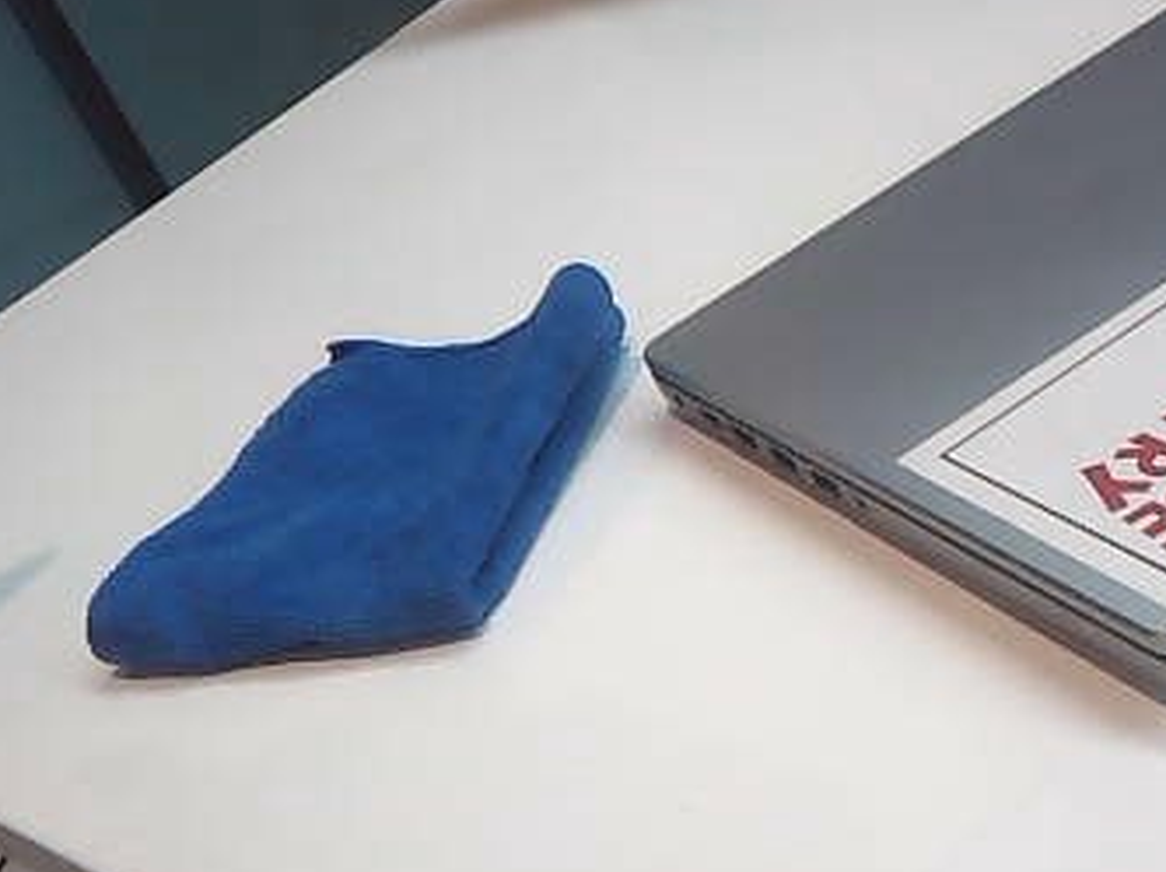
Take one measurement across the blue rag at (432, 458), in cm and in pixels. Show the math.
Physical size ≈ 16.4 cm
Edge pixels: (226, 668), (604, 283)
Size in the image = sqrt((604 - 226)^2 + (668 - 283)^2) = 540 px
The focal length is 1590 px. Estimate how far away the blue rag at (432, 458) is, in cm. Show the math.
Depth = focal length * physical size / size in the image = 1590 * 16.4 / 540 = 48.3 cm
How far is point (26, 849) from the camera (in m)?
0.46
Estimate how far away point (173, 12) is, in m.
2.97
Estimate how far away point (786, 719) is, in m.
0.34
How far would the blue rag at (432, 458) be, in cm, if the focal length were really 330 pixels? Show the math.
Depth = focal length * physical size / size in the image = 330 * 16.4 / 540 = 10.0 cm
